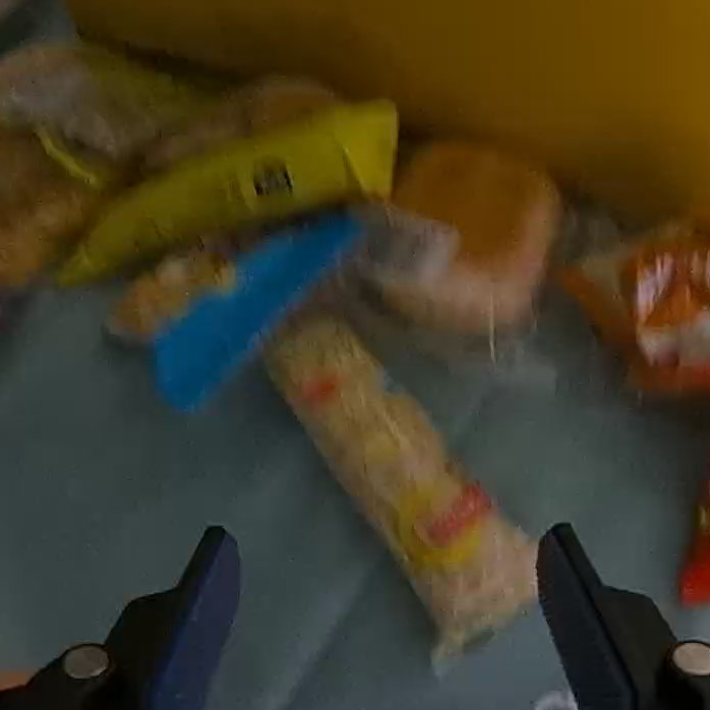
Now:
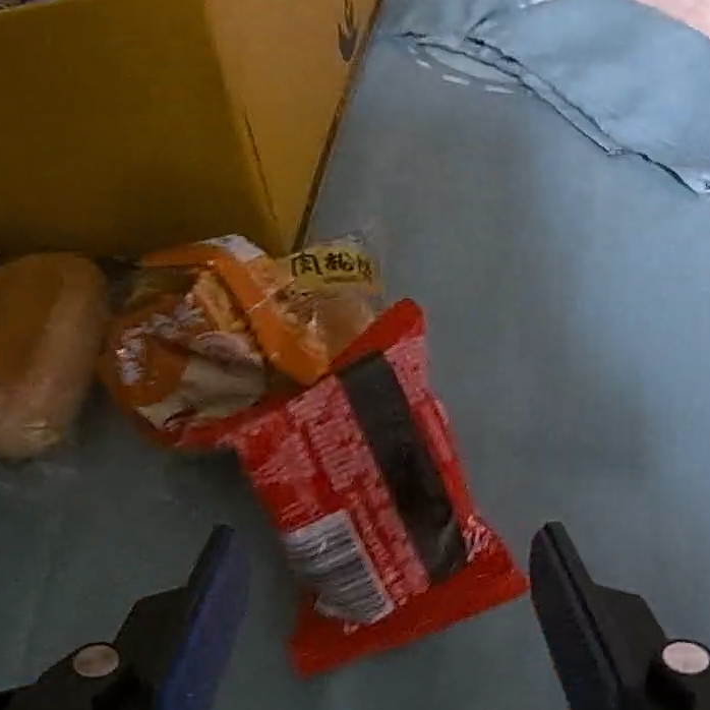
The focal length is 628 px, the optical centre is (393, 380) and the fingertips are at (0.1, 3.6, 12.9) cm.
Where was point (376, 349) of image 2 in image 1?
out of view
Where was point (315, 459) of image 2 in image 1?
out of view
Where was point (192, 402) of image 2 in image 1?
[683, 343]
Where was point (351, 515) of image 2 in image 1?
out of view
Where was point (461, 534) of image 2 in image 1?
out of view
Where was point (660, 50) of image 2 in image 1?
out of view
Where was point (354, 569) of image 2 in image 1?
out of view
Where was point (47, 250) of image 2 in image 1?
[500, 151]
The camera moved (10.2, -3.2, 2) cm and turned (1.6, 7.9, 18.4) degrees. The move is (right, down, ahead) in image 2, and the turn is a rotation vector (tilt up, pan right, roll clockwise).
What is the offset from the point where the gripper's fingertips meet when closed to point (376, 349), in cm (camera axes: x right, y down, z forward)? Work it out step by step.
In image 1: out of view, so can't triangulate
Estimated depth ≈ 13.9 cm
Right of the camera = (x − centre x) × depth ÷ focal length = (376 − 393) × 13.9 ÷ 628 = -0.4 cm
Down from the camera = (y − centre y) × depth ÷ focal length = (349 − 380) × 13.9 ÷ 628 = -0.7 cm
From the fingertips = (right, down, depth) − fingertips = (-0.4, -0.7, 13.9) − (0.1, 3.6, 12.9) = (-0.5, -4.3, 1.0) cm
Between the fingers? no
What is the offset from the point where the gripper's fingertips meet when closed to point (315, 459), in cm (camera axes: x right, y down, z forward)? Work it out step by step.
In image 1: out of view, so can't triangulate
Estimated depth ≈ 13.6 cm
Right of the camera = (x − centre x) × depth ÷ focal length = (315 − 393) × 13.6 ÷ 628 = -1.7 cm
Down from the camera = (y − centre y) × depth ÷ focal length = (459 − 380) × 13.6 ÷ 628 = 1.7 cm
From the fingertips = (right, down, depth) − fingertips = (-1.7, 1.7, 13.6) − (0.1, 3.6, 12.9) = (-1.8, -1.9, 0.7) cm
Between the fingers? maybe
